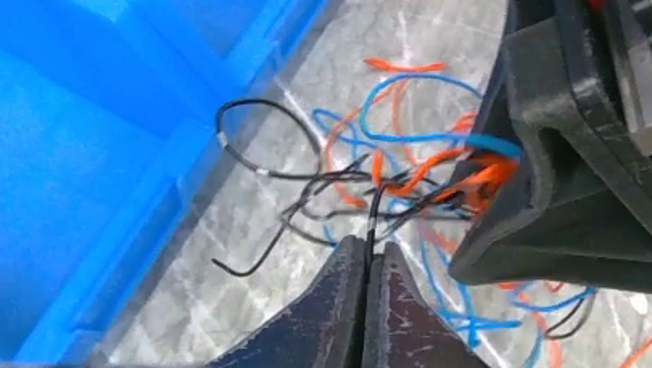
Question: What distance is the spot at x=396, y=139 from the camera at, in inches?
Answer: 14.6 in from the camera.

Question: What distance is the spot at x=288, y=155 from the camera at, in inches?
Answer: 14.5 in from the camera.

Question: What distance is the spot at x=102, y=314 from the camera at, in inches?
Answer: 11.9 in from the camera.

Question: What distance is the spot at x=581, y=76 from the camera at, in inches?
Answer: 4.6 in from the camera.

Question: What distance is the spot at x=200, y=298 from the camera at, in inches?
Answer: 13.5 in from the camera.

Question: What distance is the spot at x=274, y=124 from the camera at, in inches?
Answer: 14.8 in from the camera.

